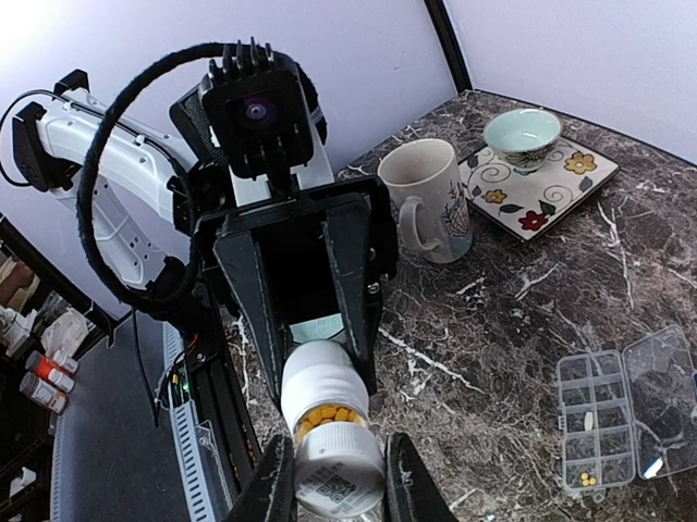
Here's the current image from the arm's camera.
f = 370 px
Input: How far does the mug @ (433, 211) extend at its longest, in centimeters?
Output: 15.6 cm
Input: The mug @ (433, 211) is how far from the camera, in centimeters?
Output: 39.8 cm
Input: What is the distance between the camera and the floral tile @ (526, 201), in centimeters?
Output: 46.0 cm
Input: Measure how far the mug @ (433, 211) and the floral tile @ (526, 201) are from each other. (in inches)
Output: 6.5 in
